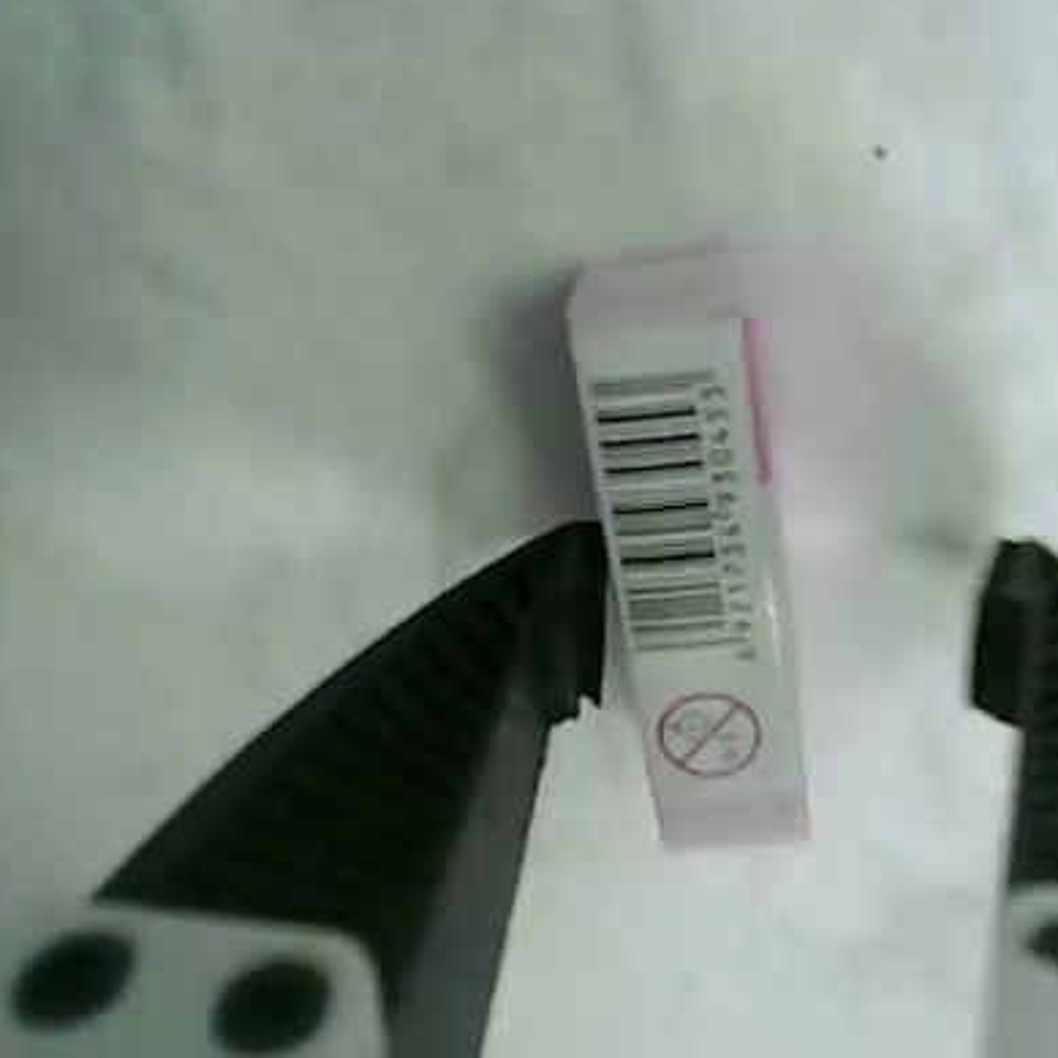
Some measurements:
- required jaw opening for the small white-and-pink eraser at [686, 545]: 1.7 cm
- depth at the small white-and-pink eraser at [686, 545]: 12.4 cm
